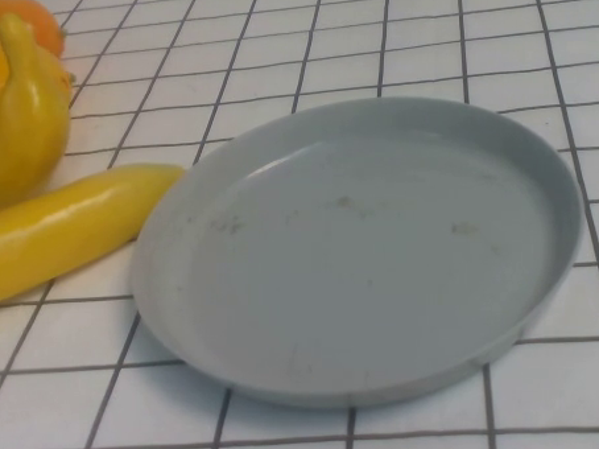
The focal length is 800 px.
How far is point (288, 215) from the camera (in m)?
0.382
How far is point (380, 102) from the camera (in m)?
0.416
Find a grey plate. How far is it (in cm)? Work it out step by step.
Position in the image: (362, 251)
Endpoints: (134, 285), (581, 221)
Size in the image = √((581 − 134)² + (285 − 221)²) = 452 px
True size ≈ 18.8 cm
Distance = focal length × true size ÷ size in the image = 800 × 18.8 ÷ 452 = 33.3 cm
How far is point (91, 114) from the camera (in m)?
0.502
